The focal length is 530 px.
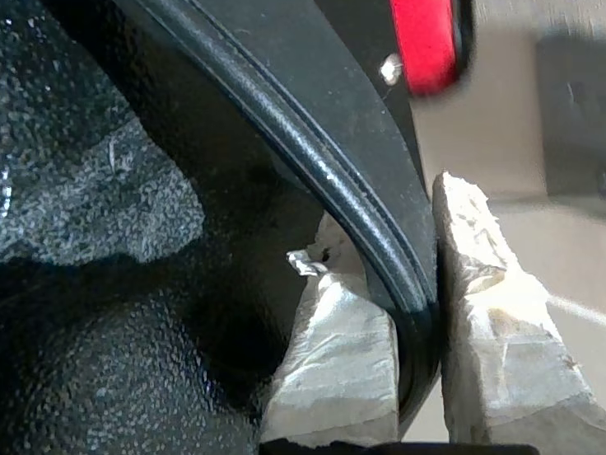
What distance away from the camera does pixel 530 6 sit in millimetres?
248

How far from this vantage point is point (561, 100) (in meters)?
0.29

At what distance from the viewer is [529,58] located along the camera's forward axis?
276mm

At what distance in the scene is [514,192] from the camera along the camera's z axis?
1.293 feet

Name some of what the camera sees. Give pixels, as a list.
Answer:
- case (81, 269)

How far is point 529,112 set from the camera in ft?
1.02

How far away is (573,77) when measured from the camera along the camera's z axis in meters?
0.27
